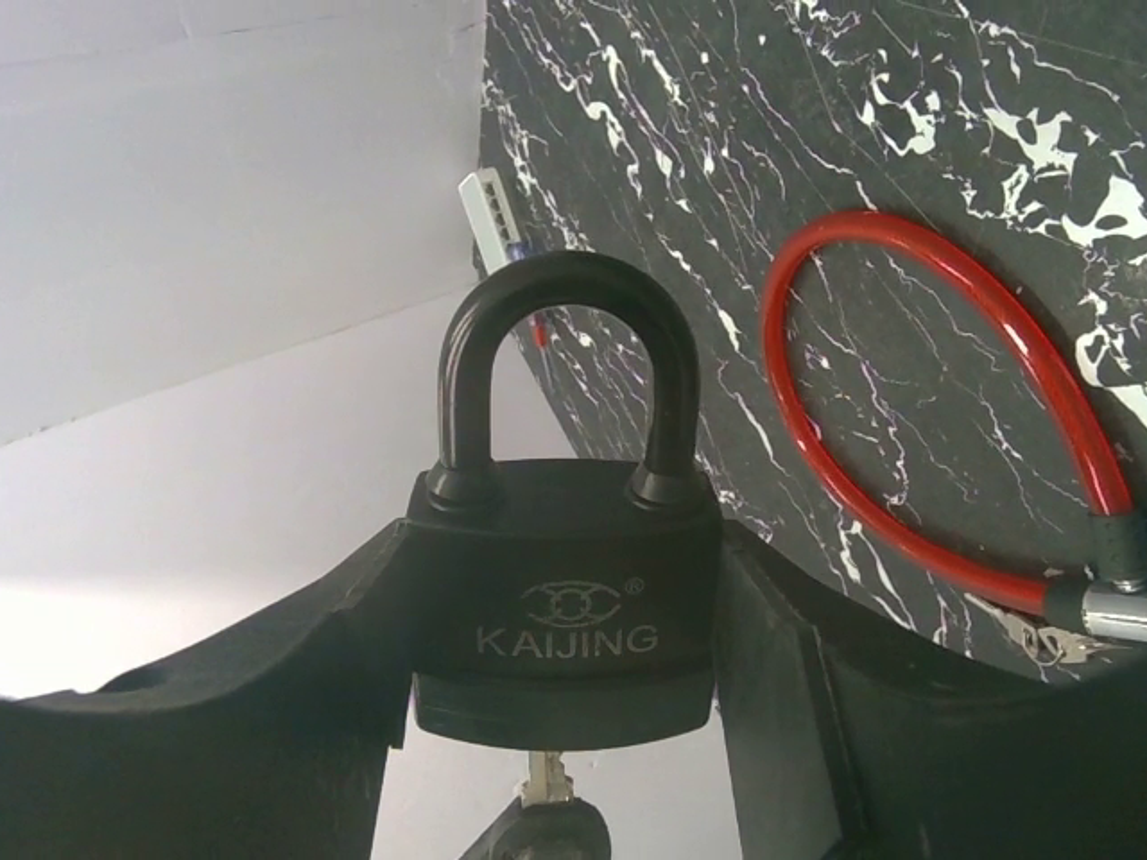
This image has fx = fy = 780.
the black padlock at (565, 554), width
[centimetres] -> 5.3 cm.
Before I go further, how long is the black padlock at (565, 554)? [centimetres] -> 8.7 cm.
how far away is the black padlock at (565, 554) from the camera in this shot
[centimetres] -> 12.8 cm.
